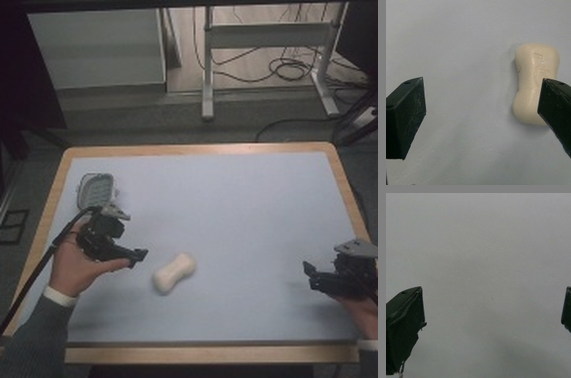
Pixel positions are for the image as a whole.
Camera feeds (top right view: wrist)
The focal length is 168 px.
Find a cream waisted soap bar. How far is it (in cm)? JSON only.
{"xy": [534, 82], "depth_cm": 17.3}
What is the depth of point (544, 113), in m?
0.101
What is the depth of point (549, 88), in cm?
9.5
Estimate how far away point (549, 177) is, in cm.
17.8
